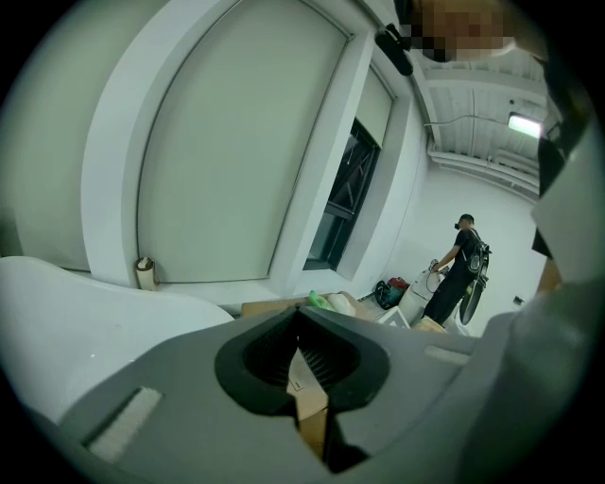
If I'm looking through this camera, how far away is the spot at column 392, row 223?
[A] 85.2in [B] 42.6in [C] 60.3in
C

Please determine whether the spot at column 176, row 172 is closer to the camera than the spot at column 419, row 181.
[A] No [B] Yes
B

Depth of the spot at column 408, row 136 from the viewer?
[A] 61.3in [B] 43.7in [C] 31.1in
B

Could you tell me how far apart the spot at column 419, row 181 and the spot at column 350, row 157 really are?
[A] 33.6in [B] 81.7in [C] 52.4in [D] 127.3in
C

What distance separates the spot at column 230, row 283 from the camera?
[A] 11.0in [B] 33.5in [C] 58.3in [D] 19.2in
B

From the spot at column 408, row 136, how far is the spot at column 329, row 135?
[A] 22.9in [B] 47.6in [C] 11.1in [D] 5.3in
B

